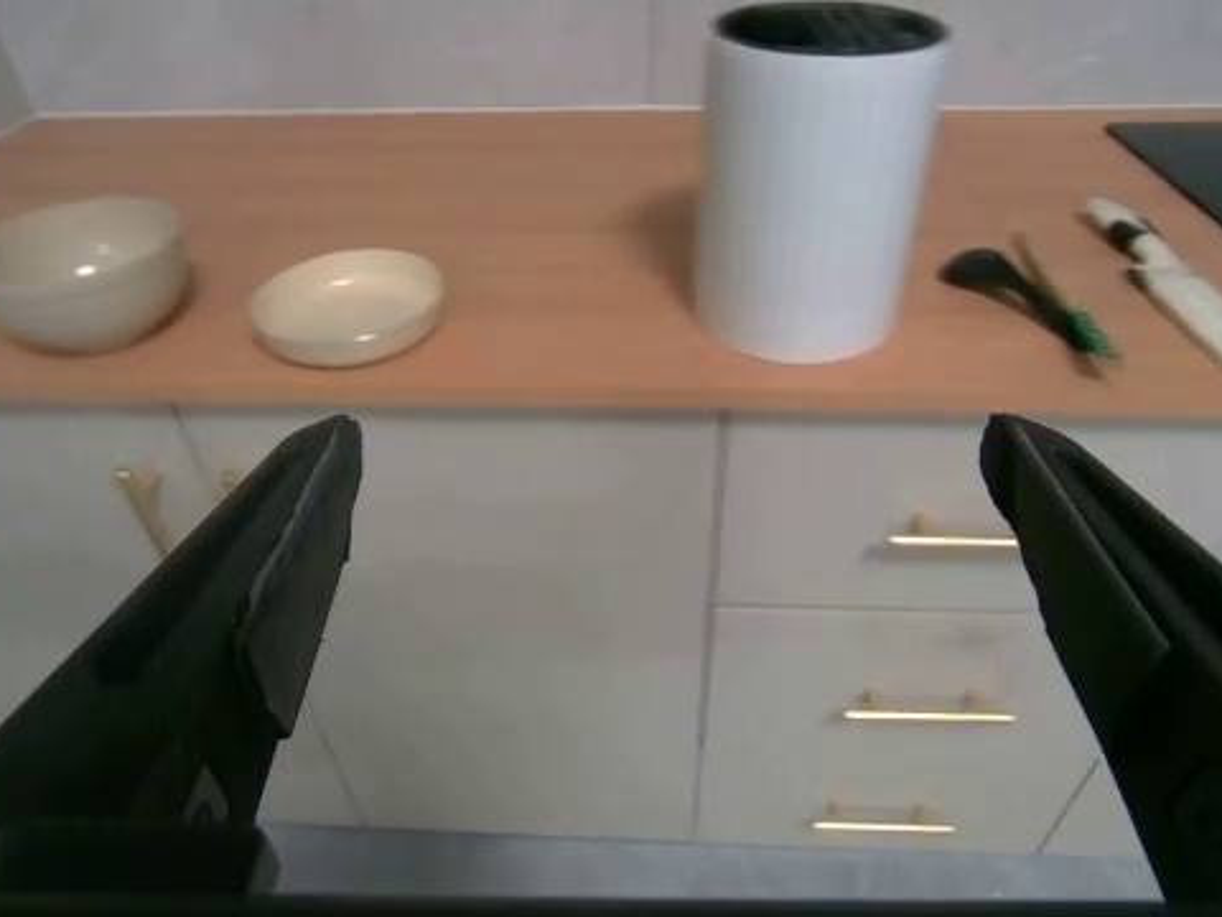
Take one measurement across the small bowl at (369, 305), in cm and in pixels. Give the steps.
True size ≈ 12.8 cm
Endpoints: (254, 322), (443, 295)
Apparent size = √((443 - 254)² + (322 - 295)²) = 191 px
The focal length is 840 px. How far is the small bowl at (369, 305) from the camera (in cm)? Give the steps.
Depth = focal length · true size / apparent size = 840 · 12.8 / 191 = 56.3 cm
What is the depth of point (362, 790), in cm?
100.4
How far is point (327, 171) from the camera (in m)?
0.82
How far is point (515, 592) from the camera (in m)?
0.70
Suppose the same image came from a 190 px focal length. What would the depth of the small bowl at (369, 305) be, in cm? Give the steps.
Depth = focal length · true size / apparent size = 190 · 12.8 / 191 = 12.7 cm
